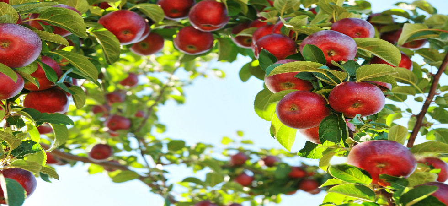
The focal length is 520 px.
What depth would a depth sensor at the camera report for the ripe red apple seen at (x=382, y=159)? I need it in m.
0.553 meters

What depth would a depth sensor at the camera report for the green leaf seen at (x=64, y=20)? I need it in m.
0.689 meters

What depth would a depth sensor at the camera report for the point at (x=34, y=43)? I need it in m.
0.625 meters

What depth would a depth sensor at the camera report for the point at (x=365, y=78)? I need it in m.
0.609 meters

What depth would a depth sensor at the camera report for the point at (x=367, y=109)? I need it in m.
0.596 meters

